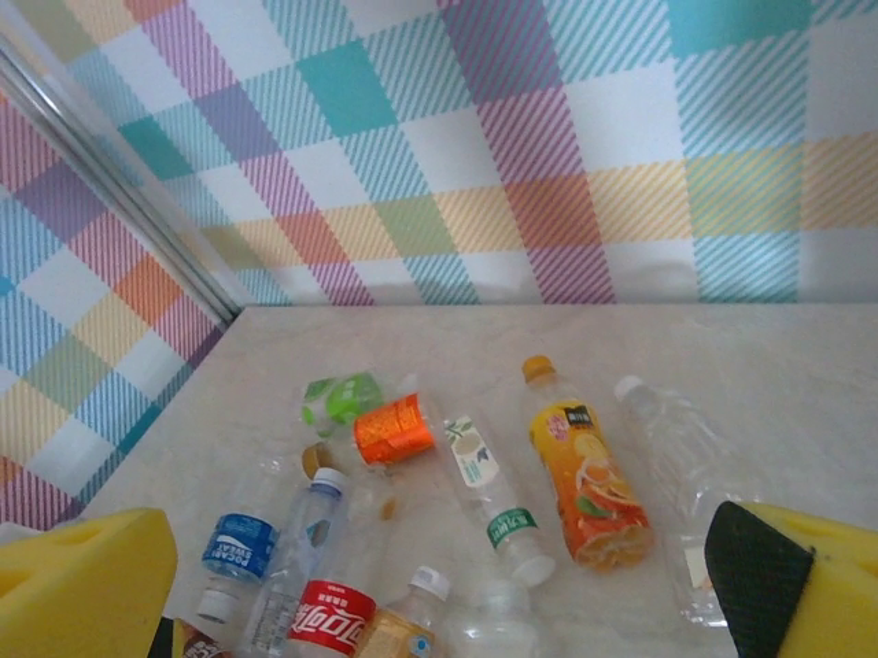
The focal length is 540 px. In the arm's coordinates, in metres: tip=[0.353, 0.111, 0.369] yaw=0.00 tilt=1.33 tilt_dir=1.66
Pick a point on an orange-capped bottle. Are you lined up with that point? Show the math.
Orange-capped bottle: at (608, 535)
Where the gripper would land, going straight down: below the picture
Gap right in the picture: about 0.015 m
Gap up in the picture: about 0.146 m
Picture right, in the arm's axes = (cos(yaw), sin(yaw)) = (cos(0.00), sin(0.00)) = (1.000, 0.000)
Picture up, in the arm's axes = (-sin(yaw), cos(yaw)) = (0.000, 1.000)
Move = gap right * picture right + gap up * picture up = 0.015 * (1.000, 0.000) + 0.146 * (0.000, 1.000) = (0.015, 0.146) m
Goal = tip + move = (0.353, 0.111) + (0.015, 0.146) = (0.368, 0.257) m
Distance to move = sqrt(0.015^2 + 0.146^2) = 0.147 m
Lined up (within 0.02 m)? 0.147 >= 0.02, so no
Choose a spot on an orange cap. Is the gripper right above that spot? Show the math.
Orange cap: at (538, 366)
Where the gripper would land, going straight down: below the picture
Gap right in the picture: about -0.010 m
Gap up in the picture: about 0.330 m
Picture right, in the arm's axes = (cos(yaw), sin(yaw)) = (cos(0.00), sin(0.00)) = (1.000, 0.000)
Picture up, in the arm's axes = (-sin(yaw), cos(yaw)) = (0.000, 1.000)
Move = gap right * picture right + gap up * picture up = -0.010 * (1.000, 0.000) + 0.330 * (0.000, 1.000) = (-0.010, 0.330) m
Goal = tip + move = (0.353, 0.111) + (-0.010, 0.330) = (0.343, 0.441) m
Distance to move = sqrt((-0.010)^2 + 0.330^2) = 0.330 m
Lined up (within 0.02 m)? 0.330 >= 0.02, so no
